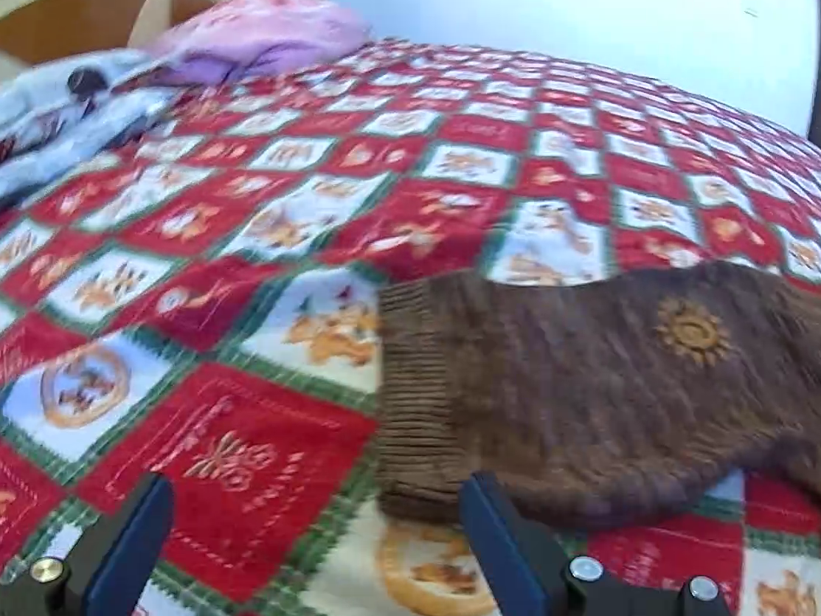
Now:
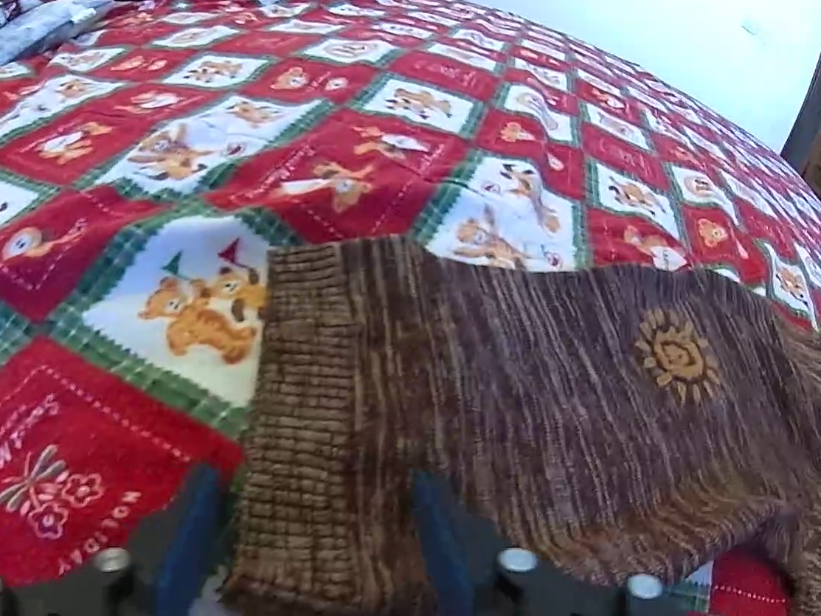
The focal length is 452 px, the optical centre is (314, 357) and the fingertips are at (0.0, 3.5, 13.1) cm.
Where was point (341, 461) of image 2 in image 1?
[447, 416]
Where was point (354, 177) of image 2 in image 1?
[425, 232]
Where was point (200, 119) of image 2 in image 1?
[293, 198]
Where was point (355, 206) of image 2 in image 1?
[431, 253]
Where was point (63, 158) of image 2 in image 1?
[184, 236]
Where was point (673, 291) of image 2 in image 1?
[686, 284]
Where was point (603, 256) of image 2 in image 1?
[626, 266]
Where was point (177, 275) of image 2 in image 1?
[309, 313]
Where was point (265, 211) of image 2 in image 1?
[365, 263]
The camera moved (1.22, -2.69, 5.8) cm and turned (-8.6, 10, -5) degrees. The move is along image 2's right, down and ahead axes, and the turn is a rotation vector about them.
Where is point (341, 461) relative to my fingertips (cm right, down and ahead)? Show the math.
In image 1: (447, 416)
Lens distortion: small
Corrected for the turn = (447, 416) rotated by (8.6, -10, 5) degrees = (361, 354)
Shift in y = 354 - 461 = -107 px
Pixels from centre = 354 - 357 = -3 px
Depth = (focal length * move down - pixels from centre * move ahead) / shift = (452 * (-2.69) - (-3) * 5.8) / (-107) = (-1215.88 - (-17.4)) / (-107) = -1198.48 / (-107) = 11.2 cm
Right of the camera = (x - centre x) * depth / focal length = (341 - 314) * 11.2 / 452 = 0.7 cm
Down from the camera = (y - centre y) * depth / focal length = (461 - 357) * 11.2 / 452 = 2.6 cm
Offset = (right, down, depth) - fingertips = (0.7, 2.6, 11.2) - (0.0, 3.5, 13.1) = (0.7, -0.9, -1.9) cm
Between the fingers? maybe
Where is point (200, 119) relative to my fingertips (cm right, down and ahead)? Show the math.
In image 1: (293, 198)
Lens distortion: too large to triangulate
Estimated depth: about 26.2 cm
Right of the camera: about -7.5 cm
Down from the camera: about -15.7 cm
Offset = (right, down, depth) - fingertips = (-7.5, -15.7, 26.2) - (0.0, 3.5, 13.1) = (-7.5, -19.2, 13.1) cm
Between the fingers? no
